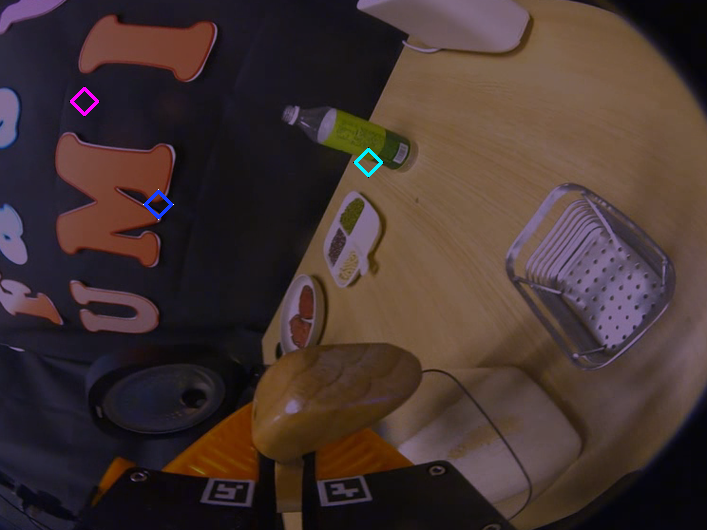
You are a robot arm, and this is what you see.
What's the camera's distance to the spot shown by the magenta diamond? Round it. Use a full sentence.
Seen from the camera, the spot shown by the magenta diamond lies at a depth of 13 inches.
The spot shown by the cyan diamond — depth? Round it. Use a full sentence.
The spot shown by the cyan diamond has a depth from the camera of 22 inches.
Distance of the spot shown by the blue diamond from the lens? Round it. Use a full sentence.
The spot shown by the blue diamond sits 22 inches from the camera.
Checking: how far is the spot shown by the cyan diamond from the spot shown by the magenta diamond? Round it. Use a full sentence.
The straight-line distance between the spot shown by the cyan diamond and the spot shown by the magenta diamond is 24 inches.
